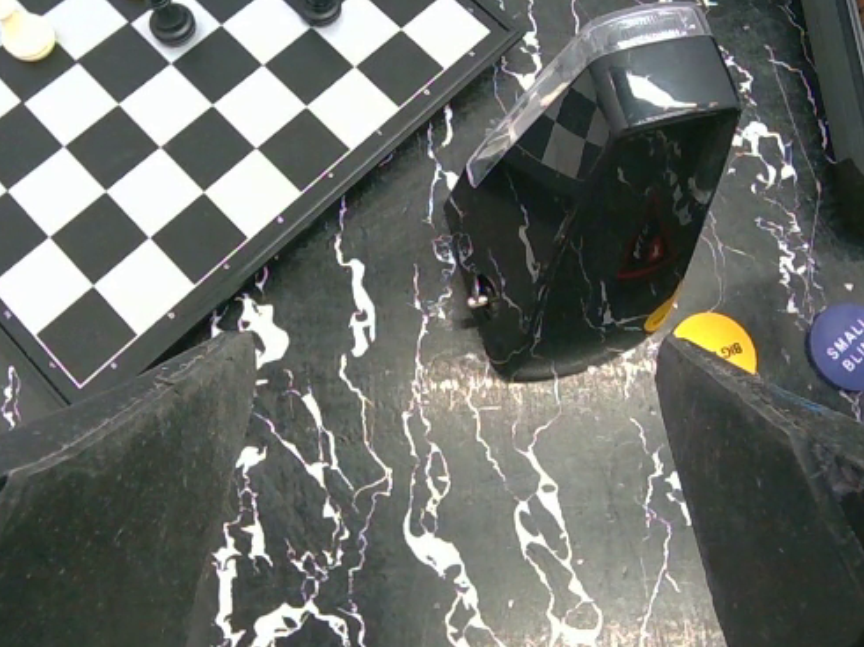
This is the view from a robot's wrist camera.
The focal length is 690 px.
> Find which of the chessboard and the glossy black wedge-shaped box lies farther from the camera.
The chessboard.
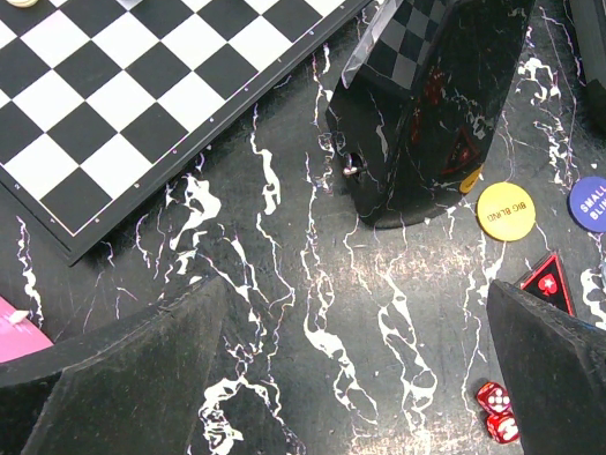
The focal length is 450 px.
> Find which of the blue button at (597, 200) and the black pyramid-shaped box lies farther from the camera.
The blue button.
